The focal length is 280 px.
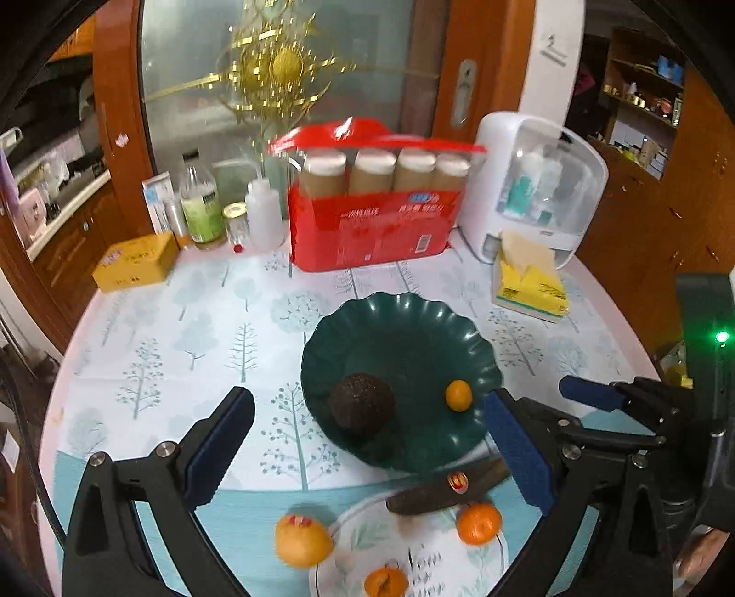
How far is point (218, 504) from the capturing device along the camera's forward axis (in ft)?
0.69

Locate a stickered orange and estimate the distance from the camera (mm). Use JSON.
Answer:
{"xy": [303, 540], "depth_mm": 170}

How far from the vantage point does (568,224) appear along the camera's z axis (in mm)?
426

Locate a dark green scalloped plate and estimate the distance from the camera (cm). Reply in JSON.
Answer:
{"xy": [414, 331], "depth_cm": 37.6}

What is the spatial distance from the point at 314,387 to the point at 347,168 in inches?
10.75

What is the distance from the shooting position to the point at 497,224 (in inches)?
16.72

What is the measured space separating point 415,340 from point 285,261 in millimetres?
261

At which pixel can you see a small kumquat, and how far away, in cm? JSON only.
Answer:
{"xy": [458, 396], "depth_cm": 29.0}

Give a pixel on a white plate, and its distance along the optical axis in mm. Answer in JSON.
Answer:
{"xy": [381, 542], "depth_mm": 205}

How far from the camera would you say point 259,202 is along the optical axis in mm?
422

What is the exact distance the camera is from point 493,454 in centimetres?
27.1

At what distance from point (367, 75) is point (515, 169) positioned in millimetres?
344

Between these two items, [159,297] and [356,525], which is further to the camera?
[159,297]

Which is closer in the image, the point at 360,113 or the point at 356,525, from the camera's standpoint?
the point at 356,525

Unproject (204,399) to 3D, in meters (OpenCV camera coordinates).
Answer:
(-0.195, 0.106, 0.289)

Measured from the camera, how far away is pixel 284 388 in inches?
12.34

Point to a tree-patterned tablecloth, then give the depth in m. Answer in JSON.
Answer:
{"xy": [184, 322], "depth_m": 0.362}

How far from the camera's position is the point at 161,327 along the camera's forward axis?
0.35 meters

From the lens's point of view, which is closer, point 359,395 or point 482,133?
point 359,395

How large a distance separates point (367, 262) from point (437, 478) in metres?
0.34

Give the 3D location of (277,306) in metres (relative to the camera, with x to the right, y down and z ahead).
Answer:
(-0.129, -0.007, 0.398)

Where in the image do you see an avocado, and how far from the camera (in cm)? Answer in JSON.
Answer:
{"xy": [361, 409], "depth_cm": 24.9}

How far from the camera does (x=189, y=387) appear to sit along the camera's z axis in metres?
0.30
